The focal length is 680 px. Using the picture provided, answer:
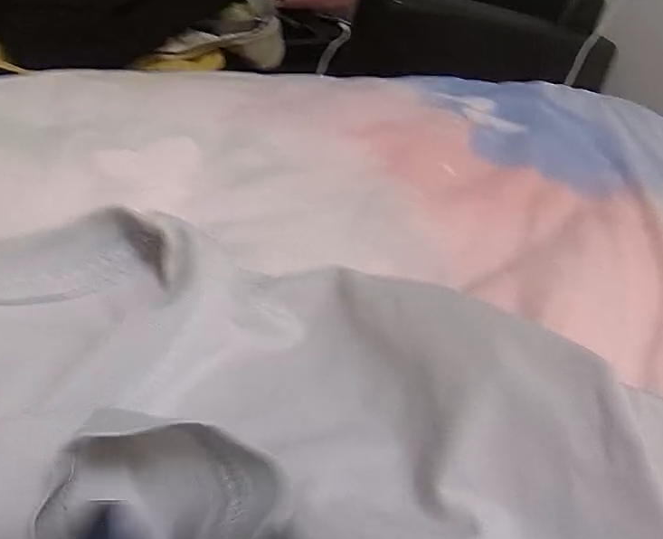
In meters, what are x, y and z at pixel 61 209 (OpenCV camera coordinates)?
(-0.106, -0.026, 0.255)

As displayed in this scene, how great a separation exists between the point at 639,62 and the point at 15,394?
1429mm

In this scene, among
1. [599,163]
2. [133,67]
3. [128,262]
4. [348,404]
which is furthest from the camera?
[133,67]

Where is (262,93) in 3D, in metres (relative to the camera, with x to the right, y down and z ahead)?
(-0.038, -0.105, 0.393)

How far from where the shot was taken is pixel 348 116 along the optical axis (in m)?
0.395

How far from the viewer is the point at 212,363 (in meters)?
0.217

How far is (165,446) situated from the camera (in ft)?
0.488

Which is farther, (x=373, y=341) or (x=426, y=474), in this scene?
(x=373, y=341)

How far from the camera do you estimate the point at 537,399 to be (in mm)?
185

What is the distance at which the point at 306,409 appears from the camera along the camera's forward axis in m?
0.203

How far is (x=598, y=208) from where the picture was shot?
1.364 ft

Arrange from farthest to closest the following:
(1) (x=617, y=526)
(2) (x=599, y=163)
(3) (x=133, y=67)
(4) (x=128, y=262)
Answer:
(3) (x=133, y=67), (2) (x=599, y=163), (4) (x=128, y=262), (1) (x=617, y=526)

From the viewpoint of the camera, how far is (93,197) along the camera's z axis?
26.7 cm

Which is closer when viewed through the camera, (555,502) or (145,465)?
(145,465)

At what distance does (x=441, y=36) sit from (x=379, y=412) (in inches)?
31.62

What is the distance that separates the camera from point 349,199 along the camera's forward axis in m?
0.322

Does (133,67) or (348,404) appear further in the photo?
(133,67)

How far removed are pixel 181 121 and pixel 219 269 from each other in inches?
5.34

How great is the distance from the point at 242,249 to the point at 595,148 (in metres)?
0.367

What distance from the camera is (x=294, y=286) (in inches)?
9.89

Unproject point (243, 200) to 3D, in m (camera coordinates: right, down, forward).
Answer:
(-0.038, -0.031, 0.299)

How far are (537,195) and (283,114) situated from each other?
0.158m

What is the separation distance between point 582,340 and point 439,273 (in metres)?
0.072
